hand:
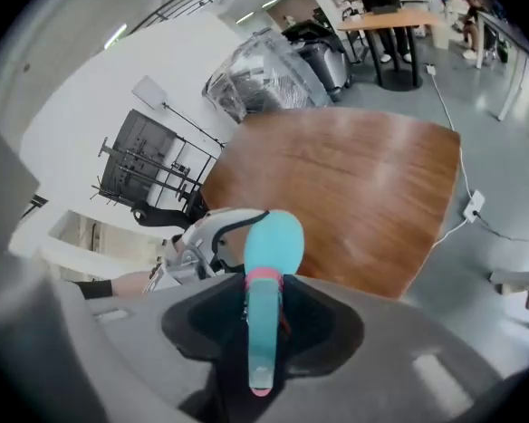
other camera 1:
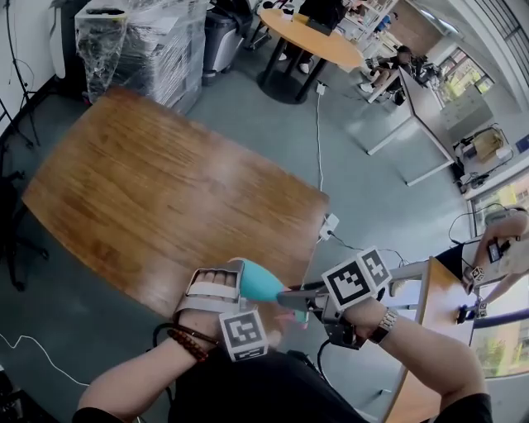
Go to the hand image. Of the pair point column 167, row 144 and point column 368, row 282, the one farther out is point column 167, row 144.
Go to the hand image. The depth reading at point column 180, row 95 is 1.301 metres.
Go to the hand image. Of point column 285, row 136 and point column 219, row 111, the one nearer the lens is point column 285, row 136.
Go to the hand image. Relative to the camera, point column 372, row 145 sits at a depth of 0.257 metres.
